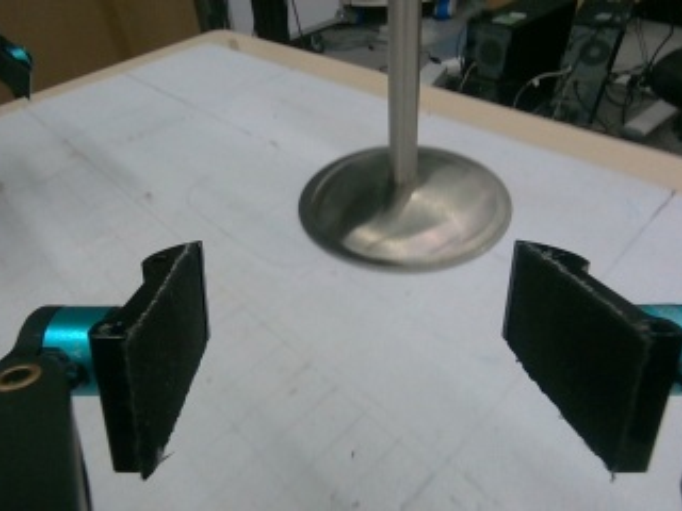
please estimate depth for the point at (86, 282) 11.5 in
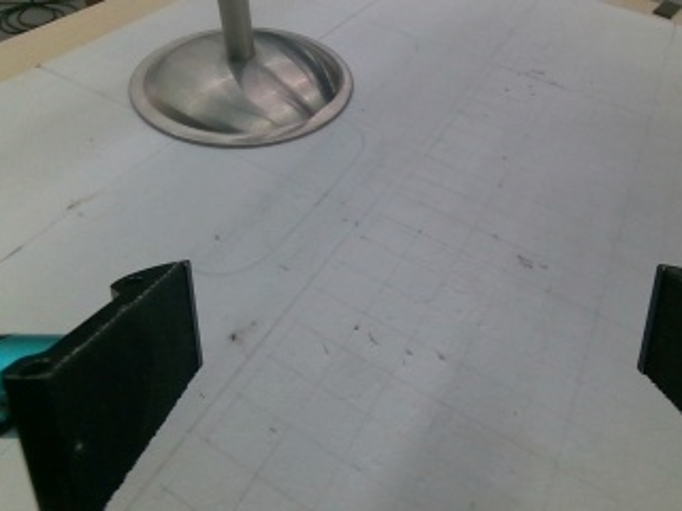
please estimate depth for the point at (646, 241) 9.7 in
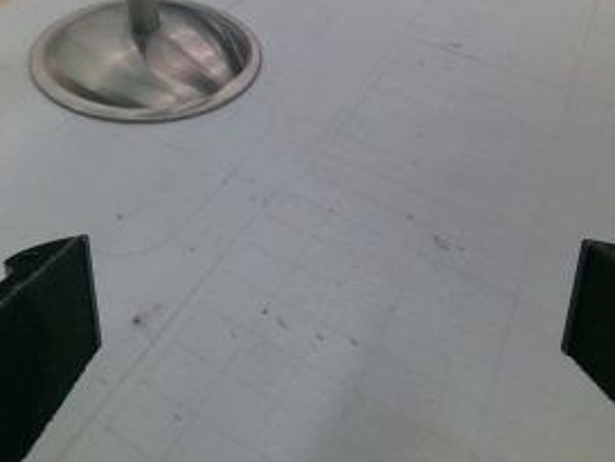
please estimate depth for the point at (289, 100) 12.1 in
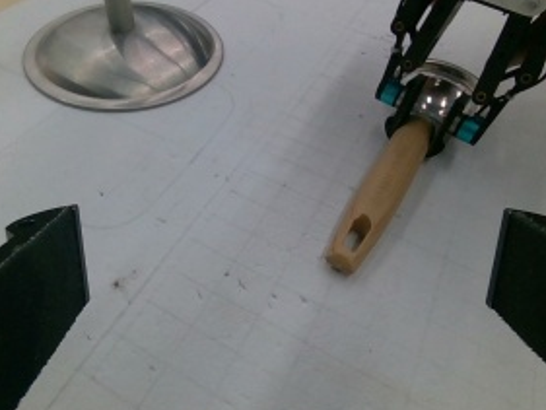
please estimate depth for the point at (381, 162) 9.9 in
